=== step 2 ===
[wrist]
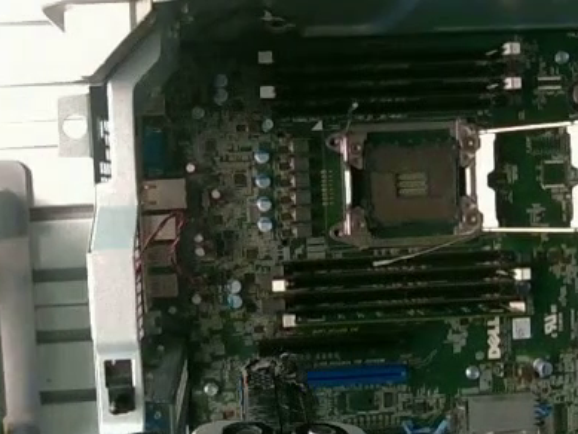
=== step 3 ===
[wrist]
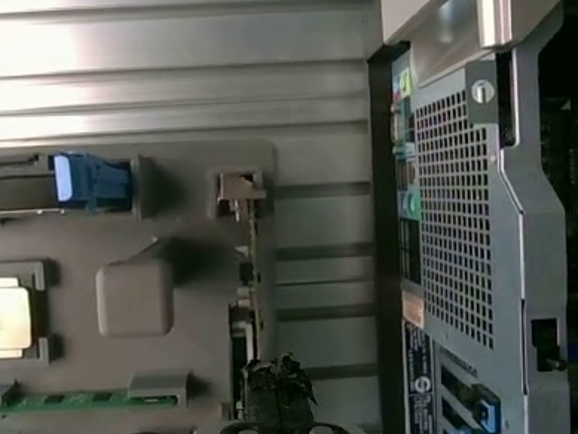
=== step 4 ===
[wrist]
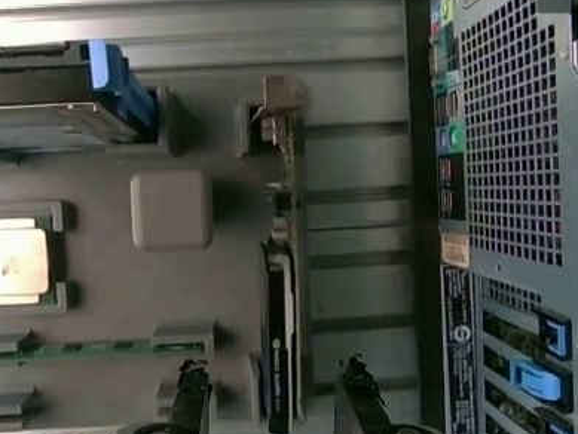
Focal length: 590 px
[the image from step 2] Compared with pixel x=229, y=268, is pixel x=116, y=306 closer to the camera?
Yep.

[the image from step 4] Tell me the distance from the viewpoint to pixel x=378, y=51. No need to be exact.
Roughly 36 cm.

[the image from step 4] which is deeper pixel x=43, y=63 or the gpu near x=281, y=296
The gpu near x=281, y=296.

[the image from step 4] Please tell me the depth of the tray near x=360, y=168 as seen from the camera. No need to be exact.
Roughly 36 cm.

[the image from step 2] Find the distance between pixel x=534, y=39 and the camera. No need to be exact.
Roughly 37 cm.

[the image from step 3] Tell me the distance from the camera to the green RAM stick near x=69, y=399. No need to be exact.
Roughly 35 cm.

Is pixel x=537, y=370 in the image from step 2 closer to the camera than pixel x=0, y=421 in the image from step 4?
Nope.

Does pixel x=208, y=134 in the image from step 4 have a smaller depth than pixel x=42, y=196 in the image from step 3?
Nope.

